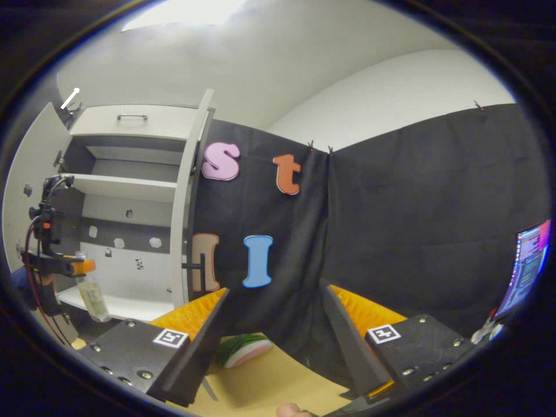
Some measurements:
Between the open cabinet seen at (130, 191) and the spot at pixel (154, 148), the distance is 198mm.
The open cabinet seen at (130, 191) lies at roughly 508mm from the camera.
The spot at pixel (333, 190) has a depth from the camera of 1084mm.
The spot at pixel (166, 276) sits 671mm from the camera.
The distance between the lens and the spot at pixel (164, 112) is 459mm.
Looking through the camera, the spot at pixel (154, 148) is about 510mm away.
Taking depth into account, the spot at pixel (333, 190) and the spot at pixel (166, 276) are 1041mm apart.
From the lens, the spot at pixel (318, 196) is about 1082mm away.
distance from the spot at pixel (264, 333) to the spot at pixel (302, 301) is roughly 333mm
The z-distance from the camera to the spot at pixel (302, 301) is 998mm.
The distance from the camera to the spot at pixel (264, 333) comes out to 883mm.
